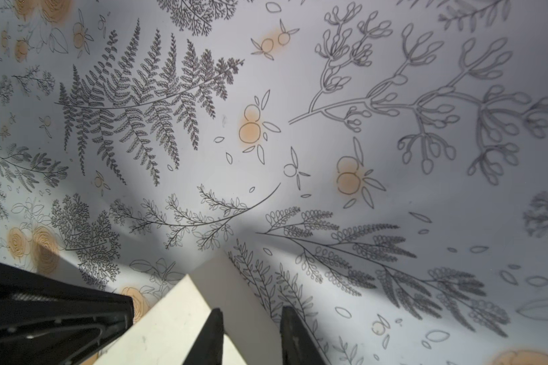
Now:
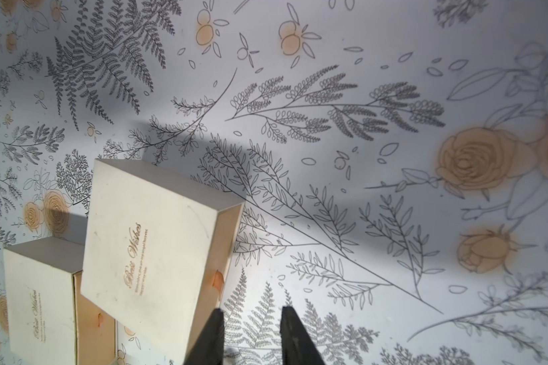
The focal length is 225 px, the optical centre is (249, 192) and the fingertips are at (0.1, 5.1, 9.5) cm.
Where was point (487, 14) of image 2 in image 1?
out of view
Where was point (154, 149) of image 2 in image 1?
[169, 230]
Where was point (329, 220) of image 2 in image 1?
out of view
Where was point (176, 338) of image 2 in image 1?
out of view
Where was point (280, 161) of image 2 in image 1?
[310, 299]
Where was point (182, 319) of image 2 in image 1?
out of view
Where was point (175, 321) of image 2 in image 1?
out of view
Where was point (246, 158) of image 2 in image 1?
[272, 280]
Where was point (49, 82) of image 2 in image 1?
[59, 111]
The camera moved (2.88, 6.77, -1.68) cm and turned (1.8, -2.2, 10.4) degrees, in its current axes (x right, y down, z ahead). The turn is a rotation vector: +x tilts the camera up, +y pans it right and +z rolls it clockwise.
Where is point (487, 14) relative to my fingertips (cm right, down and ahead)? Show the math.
In image 1: out of view, so can't triangulate
Depth by eye ≈ 9.6 cm
Right of the camera ≈ 10.1 cm
Down from the camera ≈ -7.1 cm
From the fingertips = (right, down, depth) - fingertips = (10.1, -7.1, 9.6) - (0.1, 5.1, 9.5) = (10.0, -12.2, 0.1) cm
Between the fingers? no
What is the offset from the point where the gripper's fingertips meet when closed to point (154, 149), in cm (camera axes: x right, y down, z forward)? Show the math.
In image 1: (169, 230)
Lens distortion: small
Corrected for the turn = (169, 230) rotated by (-1.8, 2.2, -10.4) degrees = (187, 250)
Shift in y = 250 - 149 = 101 px
Pixels from centre = 250 - 192 = 58 px
Depth = (focal length · move down - pixels from centre · move ahead) / shift = (225 · 6.77 - 58 · (-1.68)) / 101 = (1523.25 - (-97.44)) / 101 = 1620.69 / 101 = 16.0 cm
Right of the camera ≈ -6.8 cm
Down from the camera ≈ -2.9 cm
From the fingertips = (right, down, depth) - fingertips = (-6.8, -2.9, 16.0) - (0.1, 5.1, 9.5) = (-6.9, -8.0, 6.5) cm
Between the fingers? no
